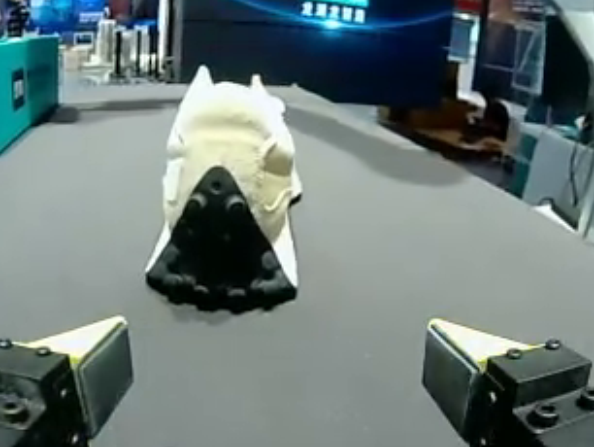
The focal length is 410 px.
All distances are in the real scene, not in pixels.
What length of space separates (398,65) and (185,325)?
9.210 ft

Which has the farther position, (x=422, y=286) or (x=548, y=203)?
(x=548, y=203)

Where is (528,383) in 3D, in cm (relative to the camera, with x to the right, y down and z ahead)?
(4.4, 3.2, 6.5)

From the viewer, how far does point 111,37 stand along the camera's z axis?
17.247 feet

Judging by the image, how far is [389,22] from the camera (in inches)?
97.48

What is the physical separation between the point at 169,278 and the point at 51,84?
0.623 meters

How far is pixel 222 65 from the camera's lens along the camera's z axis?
2.272 m

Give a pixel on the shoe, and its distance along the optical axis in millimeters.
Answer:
[230,183], 198 millimeters

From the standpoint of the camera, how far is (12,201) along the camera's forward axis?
1.043 ft

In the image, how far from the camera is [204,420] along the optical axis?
16.0 cm

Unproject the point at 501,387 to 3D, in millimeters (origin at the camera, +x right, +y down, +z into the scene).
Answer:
(41, 34, 71)

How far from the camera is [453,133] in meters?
4.041

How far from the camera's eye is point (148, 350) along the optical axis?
19.4 centimetres

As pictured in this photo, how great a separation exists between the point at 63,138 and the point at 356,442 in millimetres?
533

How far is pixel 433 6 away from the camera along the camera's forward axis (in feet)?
8.306

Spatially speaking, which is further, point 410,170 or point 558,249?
point 410,170

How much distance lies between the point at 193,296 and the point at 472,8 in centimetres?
506.6

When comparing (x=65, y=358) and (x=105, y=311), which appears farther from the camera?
(x=105, y=311)
